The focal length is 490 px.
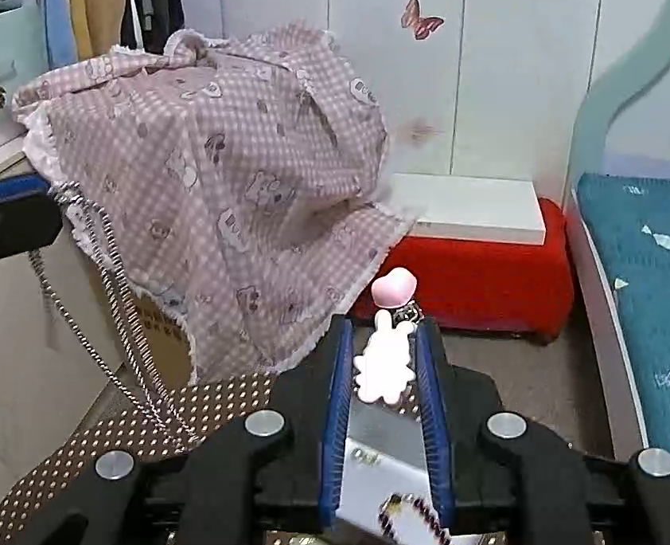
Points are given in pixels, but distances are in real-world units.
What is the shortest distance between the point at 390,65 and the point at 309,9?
300 millimetres

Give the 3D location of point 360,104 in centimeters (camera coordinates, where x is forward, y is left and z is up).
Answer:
(117.4, -5.9, 41.6)

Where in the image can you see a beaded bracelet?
(420,519)

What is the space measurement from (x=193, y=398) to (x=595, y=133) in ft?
4.445

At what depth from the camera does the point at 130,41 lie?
3.723 feet

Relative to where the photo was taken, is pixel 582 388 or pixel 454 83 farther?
pixel 454 83

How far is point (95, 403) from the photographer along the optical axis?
1237 mm

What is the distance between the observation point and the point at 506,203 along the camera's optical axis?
1.348 m

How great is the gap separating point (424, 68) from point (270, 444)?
4.732 feet

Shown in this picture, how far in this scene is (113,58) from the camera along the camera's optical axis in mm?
985

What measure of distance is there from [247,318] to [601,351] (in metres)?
0.771

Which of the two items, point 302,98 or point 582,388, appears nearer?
point 302,98

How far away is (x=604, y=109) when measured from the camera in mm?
1244

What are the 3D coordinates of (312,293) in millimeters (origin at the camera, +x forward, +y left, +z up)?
(1201, 55, -52)

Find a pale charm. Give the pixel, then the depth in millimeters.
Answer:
[383, 368], 123 millimeters

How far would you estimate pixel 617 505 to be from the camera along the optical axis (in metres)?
0.063

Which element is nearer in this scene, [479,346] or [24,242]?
[24,242]

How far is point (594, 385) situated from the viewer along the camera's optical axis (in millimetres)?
1254

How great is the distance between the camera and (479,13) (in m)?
1.207
